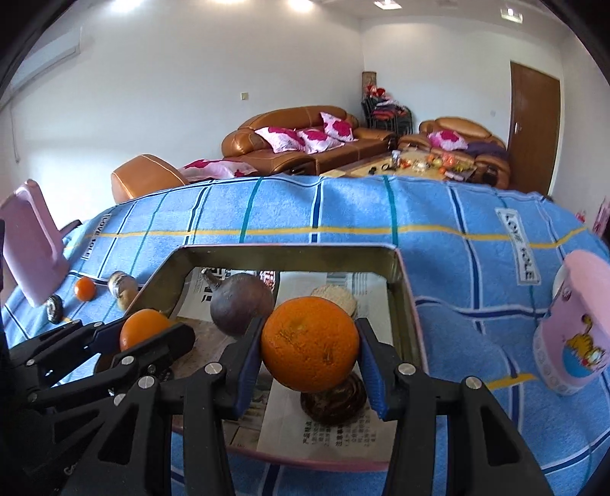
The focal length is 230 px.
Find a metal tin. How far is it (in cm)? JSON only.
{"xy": [214, 250], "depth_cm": 20.0}
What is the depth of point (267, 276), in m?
0.211
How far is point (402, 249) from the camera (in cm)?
20.5
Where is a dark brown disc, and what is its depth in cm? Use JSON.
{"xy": [336, 399], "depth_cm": 10.8}
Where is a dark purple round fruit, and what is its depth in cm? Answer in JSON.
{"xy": [240, 305], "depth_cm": 14.7}
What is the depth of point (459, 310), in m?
0.166
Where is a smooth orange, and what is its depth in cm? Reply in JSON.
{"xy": [143, 328], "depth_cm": 10.8}
